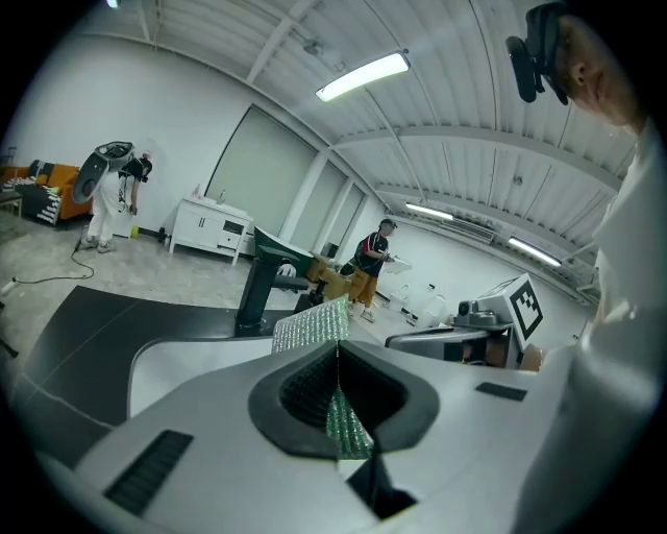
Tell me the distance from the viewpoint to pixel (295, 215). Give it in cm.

Roughly 300.5 cm.

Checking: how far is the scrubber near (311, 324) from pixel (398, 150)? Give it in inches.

Best guess: 122.8 in.

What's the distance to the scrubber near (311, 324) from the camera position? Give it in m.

It's roughly 0.128 m from the lens.

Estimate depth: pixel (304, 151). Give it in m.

It's 2.649 m away.

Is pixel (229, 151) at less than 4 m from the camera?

yes

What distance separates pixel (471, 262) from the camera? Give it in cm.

The camera is 329.2 cm from pixel (471, 262).

